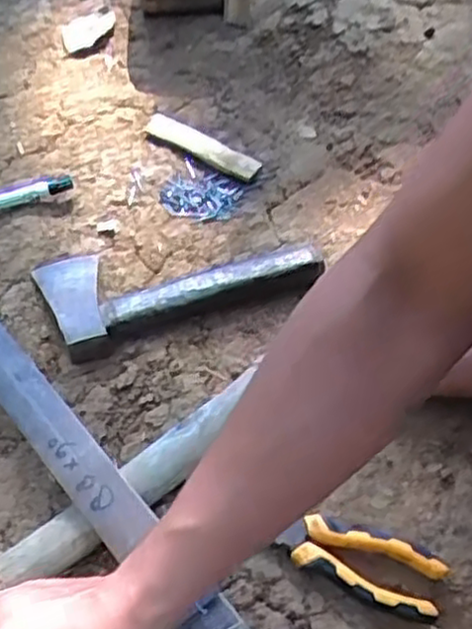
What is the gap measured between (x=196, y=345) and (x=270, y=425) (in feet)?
0.92

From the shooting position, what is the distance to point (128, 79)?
92.9cm

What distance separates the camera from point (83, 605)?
1.360 ft

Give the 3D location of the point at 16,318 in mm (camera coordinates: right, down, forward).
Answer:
(-210, 4, 699)

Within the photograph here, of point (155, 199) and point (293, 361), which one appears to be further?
point (155, 199)

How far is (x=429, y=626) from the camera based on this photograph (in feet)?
1.77

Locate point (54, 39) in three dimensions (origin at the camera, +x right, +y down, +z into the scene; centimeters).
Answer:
(-23.0, -34.4, 96.8)

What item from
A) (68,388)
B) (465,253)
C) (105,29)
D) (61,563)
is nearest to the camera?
(465,253)

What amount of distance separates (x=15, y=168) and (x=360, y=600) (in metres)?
0.57

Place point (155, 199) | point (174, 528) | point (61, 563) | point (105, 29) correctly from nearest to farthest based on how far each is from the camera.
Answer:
point (174, 528) → point (61, 563) → point (155, 199) → point (105, 29)

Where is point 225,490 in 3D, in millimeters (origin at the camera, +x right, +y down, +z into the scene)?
(-6, 98, 410)

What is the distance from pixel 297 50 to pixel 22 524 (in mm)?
666

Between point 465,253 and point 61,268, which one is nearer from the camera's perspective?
point 465,253

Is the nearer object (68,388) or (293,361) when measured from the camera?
(293,361)

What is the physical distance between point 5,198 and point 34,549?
39.5 cm

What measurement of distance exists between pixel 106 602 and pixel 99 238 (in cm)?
42.5

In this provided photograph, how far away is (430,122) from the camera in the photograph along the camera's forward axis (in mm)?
916

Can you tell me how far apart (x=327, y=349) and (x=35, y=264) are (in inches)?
16.57

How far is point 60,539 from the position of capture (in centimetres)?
54.3

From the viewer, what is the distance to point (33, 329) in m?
0.69

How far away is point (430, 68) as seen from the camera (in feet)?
3.17

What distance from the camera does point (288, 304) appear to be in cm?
71.3

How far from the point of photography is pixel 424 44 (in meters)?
0.99
